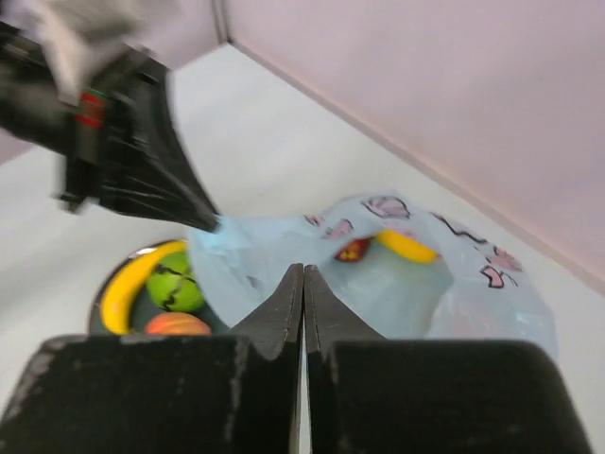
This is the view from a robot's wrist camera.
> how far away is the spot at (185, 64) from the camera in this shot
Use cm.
78.1 cm.
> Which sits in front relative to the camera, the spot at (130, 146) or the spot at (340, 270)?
The spot at (130, 146).
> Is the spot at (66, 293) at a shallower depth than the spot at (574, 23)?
No.
